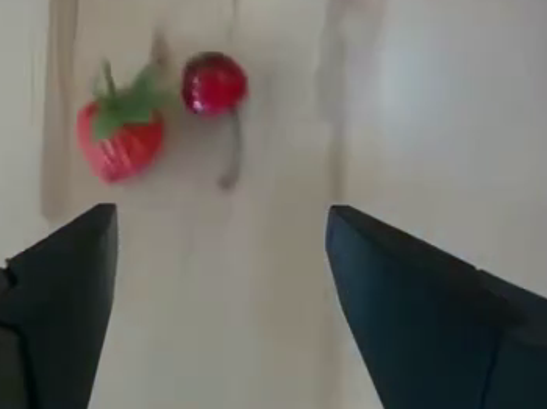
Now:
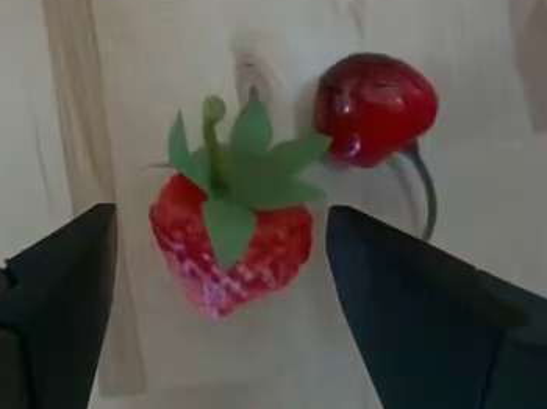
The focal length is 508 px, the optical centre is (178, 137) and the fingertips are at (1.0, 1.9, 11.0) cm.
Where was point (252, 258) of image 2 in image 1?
[119, 150]
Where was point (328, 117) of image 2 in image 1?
[184, 82]
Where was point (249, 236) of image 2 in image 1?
[118, 138]
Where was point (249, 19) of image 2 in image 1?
[166, 12]
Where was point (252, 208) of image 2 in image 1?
[124, 122]
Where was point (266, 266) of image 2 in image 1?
[126, 156]
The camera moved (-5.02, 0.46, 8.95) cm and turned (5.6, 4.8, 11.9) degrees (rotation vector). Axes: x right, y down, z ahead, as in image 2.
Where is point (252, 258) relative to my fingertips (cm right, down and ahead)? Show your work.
Same point in image 1: (119, 150)
Lens distortion: small
With the camera's turn undone = (119, 150) rotated by (-5.6, -4.8, -11.9) degrees = (84, 217)
Parallax in x = 84 - 252 = -168 px
Pixels from centre = 84 - 178 = -94 px
Depth = (focal length × move right - pixels from centre × move ahead) / parallax = (508 × (-5.02) - (-94) × 8.95) / (-168) = (-2550.16 - (-841.3)) / (-168) = -1708.86 / (-168) = 10.2 cm
Right of the camera = (x - centre x) × depth / focal length = (252 - 178) × 10.2 / 508 = 1.5 cm
Down from the camera = (y - centre y) × depth / focal length = (258 - 137) × 10.2 / 508 = 2.4 cm
From the fingertips = (right, down, depth) - fingertips = (1.5, 2.4, 10.2) - (1.0, 1.9, 11.0) = (0.5, 0.5, -0.8) cm
Between the fingers? yes
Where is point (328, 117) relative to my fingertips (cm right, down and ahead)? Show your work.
Same point in image 1: (184, 82)
Lens distortion: small
With the camera's turn undone = (184, 82) rotated by (-5.6, -4.8, -11.9) degrees = (135, 136)
Parallax in x = 135 - 328 = -193 px
Pixels from centre = 135 - 178 = -43 px
Depth = (focal length × move right - pixels from centre × move ahead) / parallax = (508 × (-5.02) - (-43) × 8.95) / (-193) = (-2550.16 - (-384.85)) / (-193) = -2165.31 / (-193) = 11.2 cm
Right of the camera = (x - centre x) × depth / focal length = (328 - 178) × 11.2 / 508 = 3.3 cm
Down from the camera = (y - centre y) × depth / focal length = (117 - 137) × 11.2 / 508 = -0.4 cm
From the fingertips = (right, down, depth) - fingertips = (3.3, -0.4, 11.2) - (1.0, 1.9, 11.0) = (2.3, -2.3, 0.2) cm
Between the fingers? no
